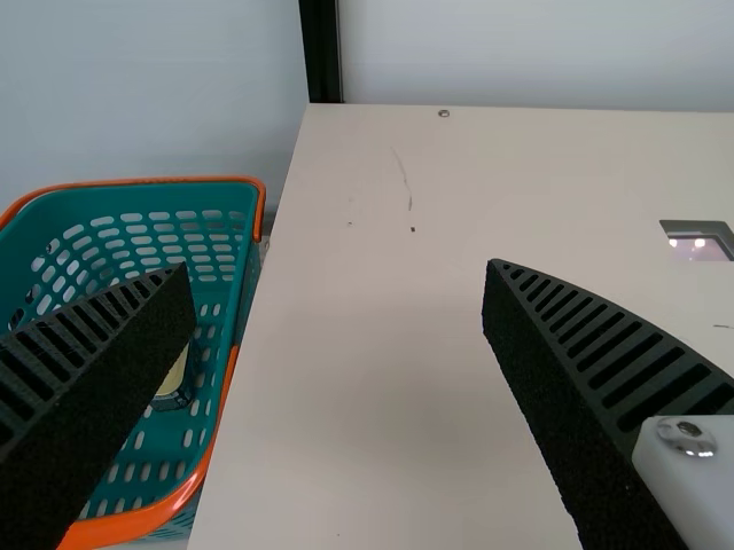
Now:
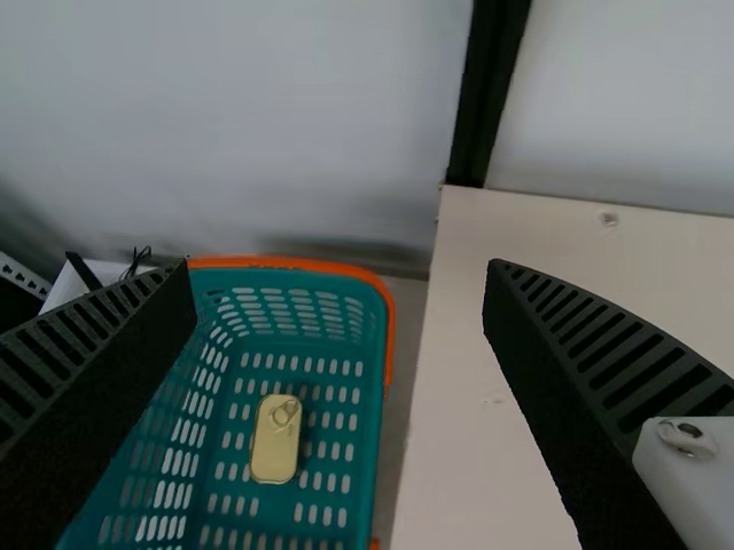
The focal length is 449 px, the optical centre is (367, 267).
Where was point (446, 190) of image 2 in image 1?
[310, 108]
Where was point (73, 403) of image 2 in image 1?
on the gripper
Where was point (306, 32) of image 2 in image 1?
out of view
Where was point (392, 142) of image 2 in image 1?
[264, 79]
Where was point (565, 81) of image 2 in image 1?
out of view
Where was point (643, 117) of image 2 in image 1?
[451, 24]
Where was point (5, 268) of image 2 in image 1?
out of view
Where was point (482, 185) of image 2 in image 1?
[340, 100]
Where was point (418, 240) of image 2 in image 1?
hidden
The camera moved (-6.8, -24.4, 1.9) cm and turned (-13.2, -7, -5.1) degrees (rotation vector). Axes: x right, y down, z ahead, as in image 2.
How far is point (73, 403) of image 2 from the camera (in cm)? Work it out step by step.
Same point in image 1: it moves with the camera, so can't triangulate
Depth: about 8.0 cm
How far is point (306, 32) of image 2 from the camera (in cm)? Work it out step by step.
Same point in image 1: out of view, so can't triangulate
Depth: about 40.2 cm
